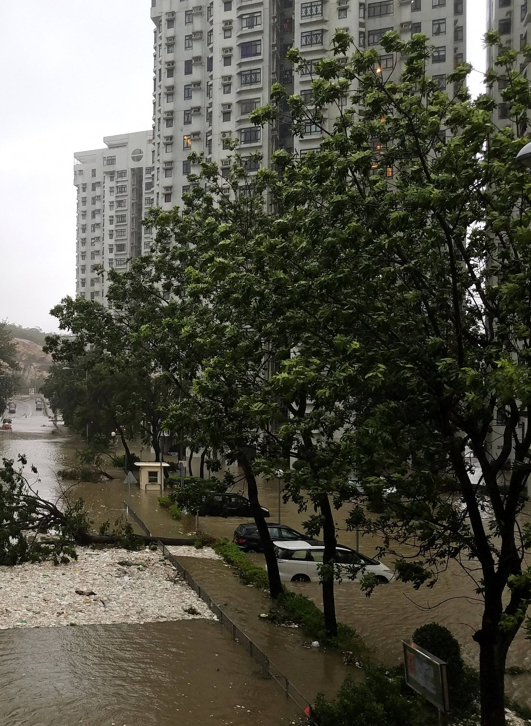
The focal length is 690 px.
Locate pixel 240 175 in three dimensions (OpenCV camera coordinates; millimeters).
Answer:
(-658, -4999, 18382)

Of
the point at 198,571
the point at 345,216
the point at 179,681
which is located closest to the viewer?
the point at 345,216

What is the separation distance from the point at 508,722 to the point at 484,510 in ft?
10.7

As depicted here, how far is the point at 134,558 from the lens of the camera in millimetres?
20834

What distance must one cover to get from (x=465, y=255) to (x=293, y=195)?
2.94m

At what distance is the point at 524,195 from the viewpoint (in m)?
8.62

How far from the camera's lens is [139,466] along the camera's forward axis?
1571 inches

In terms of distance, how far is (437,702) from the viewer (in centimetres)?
958

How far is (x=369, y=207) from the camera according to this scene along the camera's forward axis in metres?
9.21

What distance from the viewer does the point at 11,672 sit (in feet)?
39.6

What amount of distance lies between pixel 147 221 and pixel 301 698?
1433 cm

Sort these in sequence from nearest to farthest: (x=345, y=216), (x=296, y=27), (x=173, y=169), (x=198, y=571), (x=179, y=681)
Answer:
(x=345, y=216) < (x=179, y=681) < (x=198, y=571) < (x=296, y=27) < (x=173, y=169)

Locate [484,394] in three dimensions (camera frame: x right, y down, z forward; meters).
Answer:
(2.53, 0.37, 7.96)

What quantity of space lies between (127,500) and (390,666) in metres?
24.0

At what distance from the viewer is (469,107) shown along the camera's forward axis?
30.0 ft

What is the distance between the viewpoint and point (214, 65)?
191ft

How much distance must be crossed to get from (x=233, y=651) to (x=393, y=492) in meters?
6.19

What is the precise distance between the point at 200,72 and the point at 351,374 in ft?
222

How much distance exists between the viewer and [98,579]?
18.2 m

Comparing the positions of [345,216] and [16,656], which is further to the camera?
[16,656]

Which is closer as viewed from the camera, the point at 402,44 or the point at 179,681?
the point at 402,44

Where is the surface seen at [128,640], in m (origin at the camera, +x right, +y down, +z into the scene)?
(-2.82, 5.69, 14.14)

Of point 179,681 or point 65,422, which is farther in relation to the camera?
point 65,422
